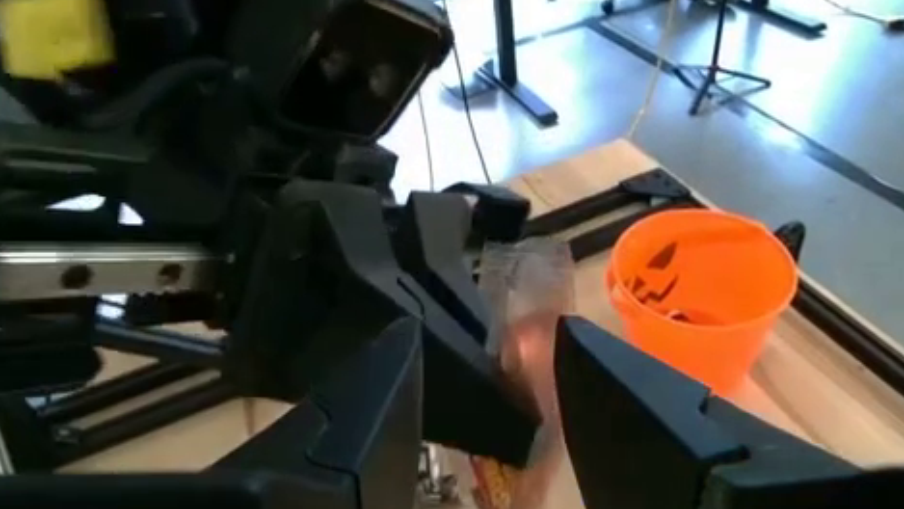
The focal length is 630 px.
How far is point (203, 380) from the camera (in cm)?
64.1
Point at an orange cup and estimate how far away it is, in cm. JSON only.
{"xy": [700, 282], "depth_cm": 61.0}
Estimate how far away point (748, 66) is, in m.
2.72
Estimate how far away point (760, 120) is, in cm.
240.8
